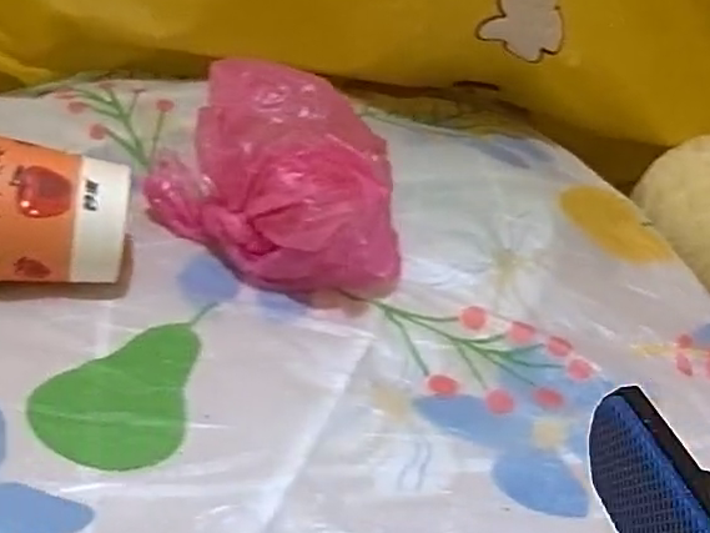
- Is less or more of the paper cup seen at column 29, row 209 found on the photo's left half than on its right half?
Options: more | less
- more
- Viewed in portrait after a clockwise quarter-turn, does the paper cup seen at column 29, row 209 lie toward the bottom or top?
Options: bottom | top
- top
